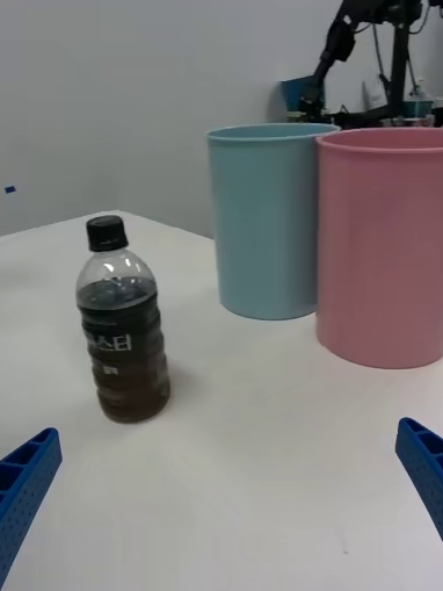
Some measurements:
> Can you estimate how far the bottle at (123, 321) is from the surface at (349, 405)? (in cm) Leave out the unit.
22
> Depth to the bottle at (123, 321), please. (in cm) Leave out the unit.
37
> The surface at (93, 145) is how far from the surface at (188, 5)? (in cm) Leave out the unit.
64
